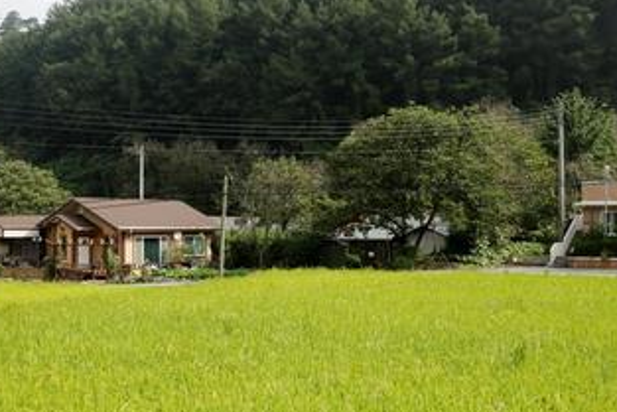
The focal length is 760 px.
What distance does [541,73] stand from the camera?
50274mm

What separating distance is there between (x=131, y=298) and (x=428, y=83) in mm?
35237

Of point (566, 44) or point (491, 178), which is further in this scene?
point (566, 44)

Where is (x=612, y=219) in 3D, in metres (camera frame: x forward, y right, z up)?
(32.41, 12.48, -0.61)

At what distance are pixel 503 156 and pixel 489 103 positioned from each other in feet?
38.6

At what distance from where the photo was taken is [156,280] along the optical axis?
2881 centimetres

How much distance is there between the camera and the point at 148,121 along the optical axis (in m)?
57.7

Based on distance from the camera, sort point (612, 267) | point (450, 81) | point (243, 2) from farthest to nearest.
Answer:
point (243, 2) > point (450, 81) > point (612, 267)

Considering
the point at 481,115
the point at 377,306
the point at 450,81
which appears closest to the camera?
the point at 377,306

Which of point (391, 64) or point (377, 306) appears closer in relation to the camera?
point (377, 306)

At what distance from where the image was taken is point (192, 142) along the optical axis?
52.9 metres

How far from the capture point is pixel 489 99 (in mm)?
46423

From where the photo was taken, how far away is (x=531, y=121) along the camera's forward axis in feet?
145

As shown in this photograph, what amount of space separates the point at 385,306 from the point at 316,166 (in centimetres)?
2853

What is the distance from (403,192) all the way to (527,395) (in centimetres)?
2456

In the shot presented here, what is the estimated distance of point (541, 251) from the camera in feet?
110

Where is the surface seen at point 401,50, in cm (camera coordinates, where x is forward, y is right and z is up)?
(5034, 590, 1001)

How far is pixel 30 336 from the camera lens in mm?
9835

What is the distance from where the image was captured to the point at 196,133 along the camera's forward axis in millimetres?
55465

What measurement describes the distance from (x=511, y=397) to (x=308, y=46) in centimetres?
4816

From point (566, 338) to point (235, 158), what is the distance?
137 ft

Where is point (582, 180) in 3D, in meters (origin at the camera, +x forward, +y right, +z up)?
(36.27, 12.59, 1.14)
